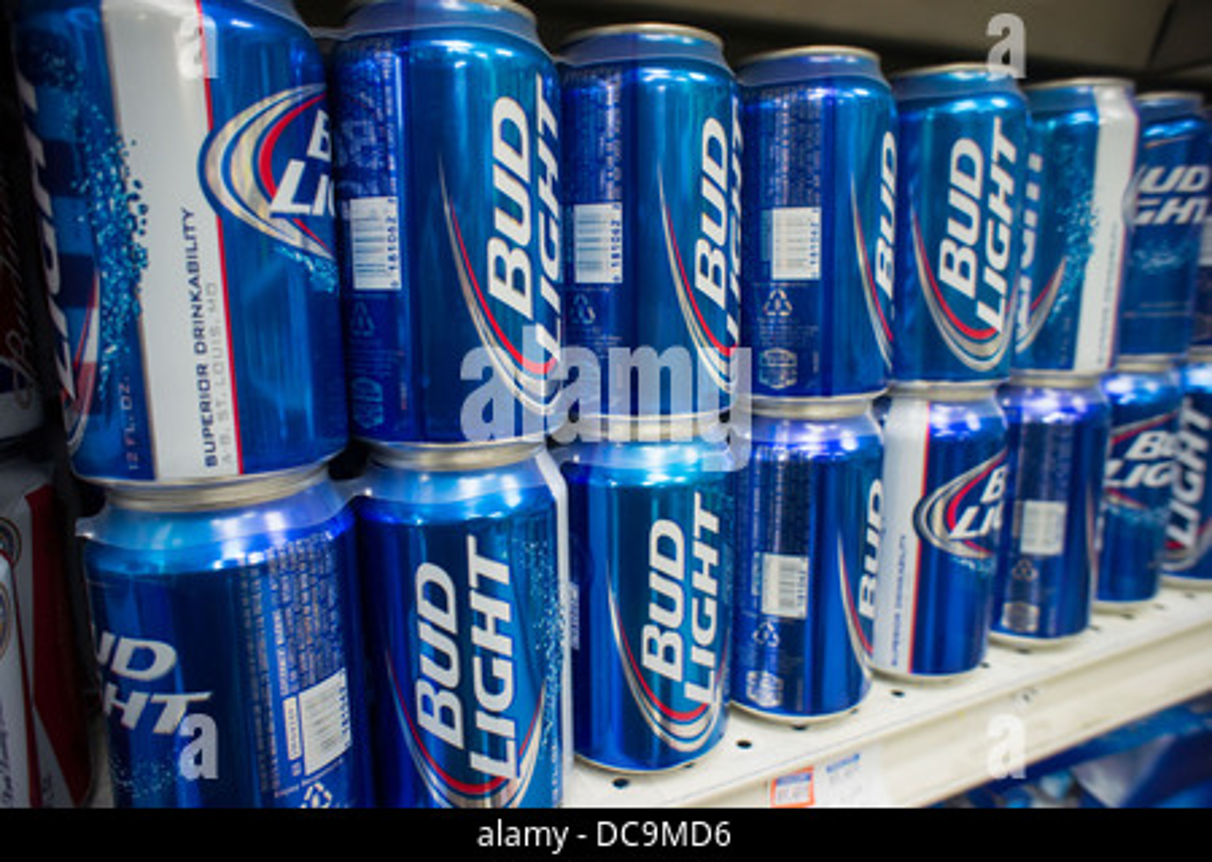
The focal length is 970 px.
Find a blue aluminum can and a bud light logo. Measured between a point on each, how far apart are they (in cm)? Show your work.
Blue aluminum can: at (650, 219), depth ≈ 30.5 cm
Bud light logo: at (515, 251), depth ≈ 27.5 cm
Difference in the image plane ≈ 4.2 cm
Depth difference = 30.5 - 27.5 = 3.0 cm
Total distance = √(difference in the image plane² + depth difference²) = √(4.2² + 3.0²) = 5.2 cm
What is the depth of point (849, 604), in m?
0.356
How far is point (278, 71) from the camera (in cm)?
24.7
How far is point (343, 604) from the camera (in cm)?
27.5
